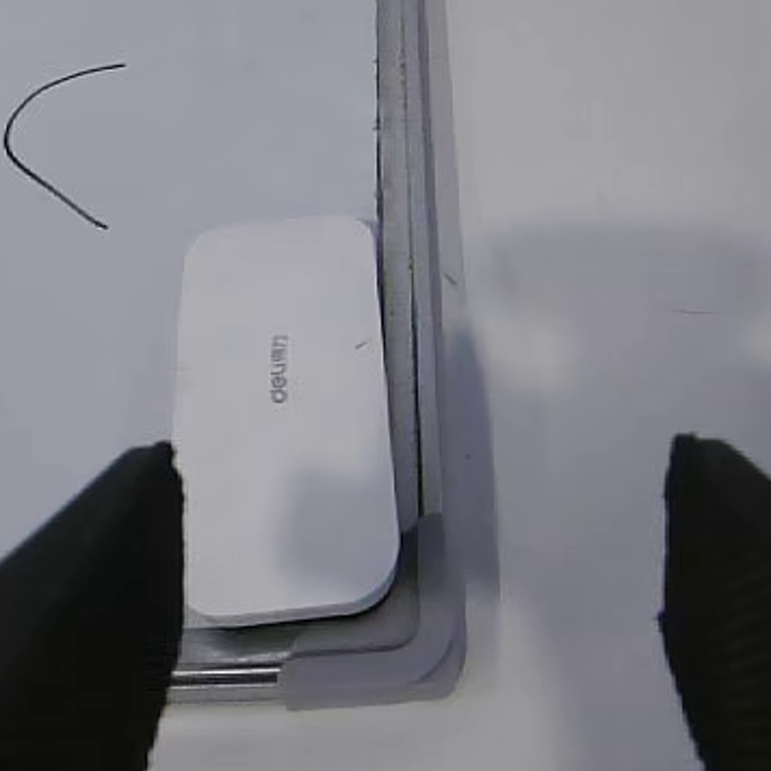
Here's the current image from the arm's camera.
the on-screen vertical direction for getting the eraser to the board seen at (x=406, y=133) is up
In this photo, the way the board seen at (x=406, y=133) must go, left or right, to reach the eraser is left.
